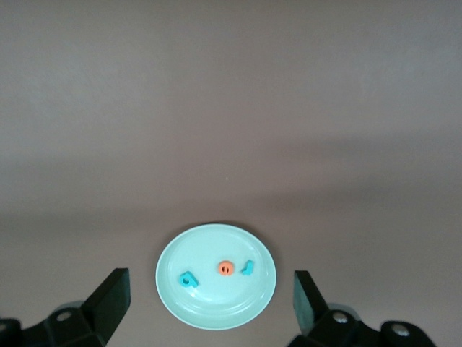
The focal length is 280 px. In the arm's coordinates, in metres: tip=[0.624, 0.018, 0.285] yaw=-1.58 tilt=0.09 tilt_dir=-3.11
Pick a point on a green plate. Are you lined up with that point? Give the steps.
Green plate: at (173, 289)
Where the gripper would land: (223, 175)
Error right in the picture ~ -0.089 m
Error up in the picture ~ -0.202 m
Picture right, in the arm's axes = (cos(yaw), sin(yaw)) = (cos(-1.58), sin(-1.58)) = (-0.009, -1.000)
Picture up, in the arm's axes = (-sin(yaw), cos(yaw)) = (1.000, -0.009)
Move = error right * picture right + error up * picture up = -0.089 * (-0.009, -1.000) + (-0.202) * (1.000, -0.009) = (-0.201, 0.091) m
Target = tip + move = (0.624, 0.018) + (-0.201, 0.091) = (0.423, 0.109) m
Distance to move = sqrt((-0.201)**2 + 0.091**2) = 0.221 m
Lined up (within 0.02 m)? 0.221 >= 0.02, so no
